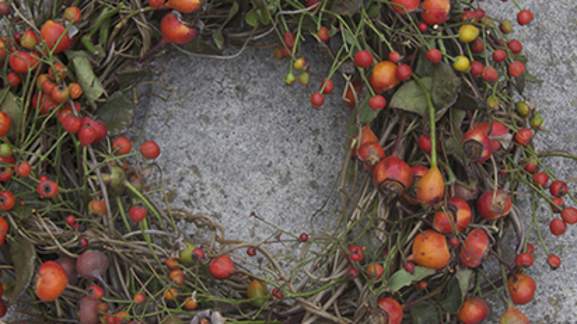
Based on the photo, the length of the green leaf at (21, 264) is estimated at 1.3in.
Measured point to point, the twig wreath at (205, 289) and the green leaf at (21, 264) are 3.7in apart.
The green leaf at (21, 264) lies at roughly 18.8in from the camera.
